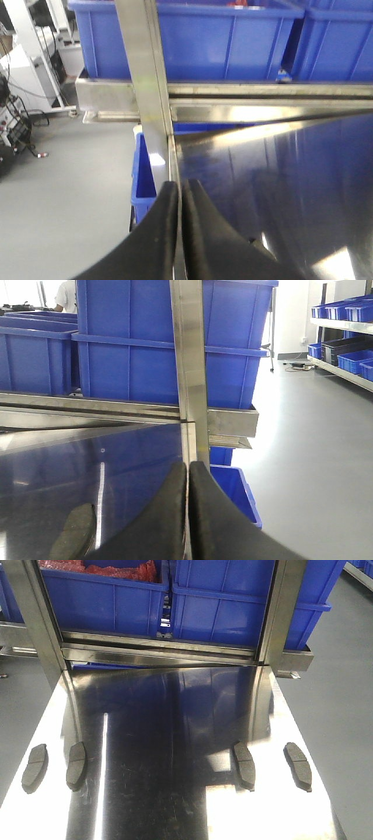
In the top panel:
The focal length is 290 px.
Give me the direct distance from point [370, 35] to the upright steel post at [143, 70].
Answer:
493 millimetres
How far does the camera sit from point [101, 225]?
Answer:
1399 millimetres
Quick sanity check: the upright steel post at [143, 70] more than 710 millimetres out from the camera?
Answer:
no
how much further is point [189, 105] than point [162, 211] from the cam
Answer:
505 millimetres
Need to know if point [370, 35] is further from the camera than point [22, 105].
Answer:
no
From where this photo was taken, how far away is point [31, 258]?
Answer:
1286 millimetres
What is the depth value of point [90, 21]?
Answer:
568 millimetres
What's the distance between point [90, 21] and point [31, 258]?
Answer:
1165 millimetres
